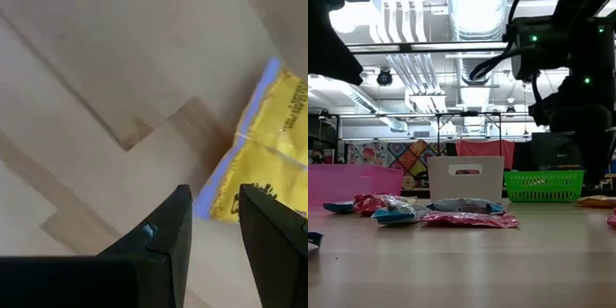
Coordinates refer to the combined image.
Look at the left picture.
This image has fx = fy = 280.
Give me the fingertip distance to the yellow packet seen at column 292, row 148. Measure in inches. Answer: 2.0
